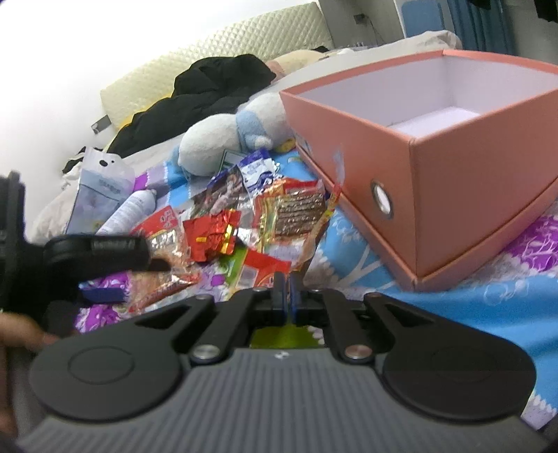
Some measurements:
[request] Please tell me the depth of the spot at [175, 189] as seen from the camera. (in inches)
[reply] 19.7 inches
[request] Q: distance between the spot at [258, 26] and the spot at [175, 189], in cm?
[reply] 171.5 centimeters
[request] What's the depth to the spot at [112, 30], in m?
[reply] 1.287 meters
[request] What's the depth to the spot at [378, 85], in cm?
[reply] 36.8 centimeters
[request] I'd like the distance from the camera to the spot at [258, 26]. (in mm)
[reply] 1554 millimeters
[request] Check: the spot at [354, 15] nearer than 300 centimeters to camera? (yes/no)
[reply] yes
